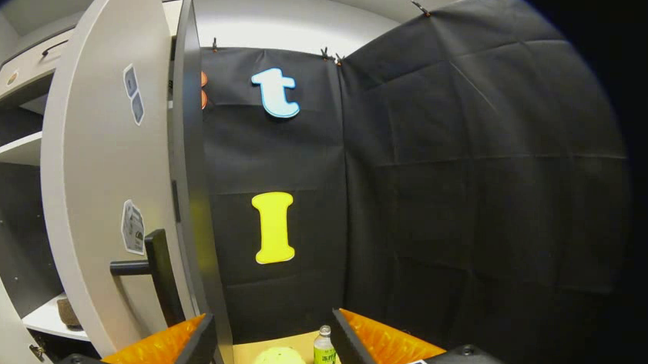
Operator: ok so pixel x=411, y=296 and pixel x=344, y=198, which one is further away from the camera in this shot
(a) pixel x=344, y=198 (b) pixel x=411, y=296
Robot: (a) pixel x=344, y=198
Operator: is pixel x=301, y=242 closer than 44 centimetres to the camera
(a) Yes (b) No
Robot: (b) No
Operator: How far from the camera would you say pixel x=440, y=129 is?
(a) 136.5 centimetres (b) 73.2 centimetres
Robot: (b) 73.2 centimetres
Operator: what is distance of pixel x=91, y=252 to the camera
(a) 5.0 centimetres (b) 7.6 centimetres
Robot: (b) 7.6 centimetres
Operator: farther from camera: pixel x=451, y=303 than pixel x=263, y=212?
(a) Yes (b) No
Robot: (b) No
Operator: Pixel x=411, y=296 from pixel x=263, y=212, distance?
(a) 69.7 centimetres (b) 16.8 centimetres (c) 34.2 centimetres (d) 8.2 centimetres
Robot: (a) 69.7 centimetres
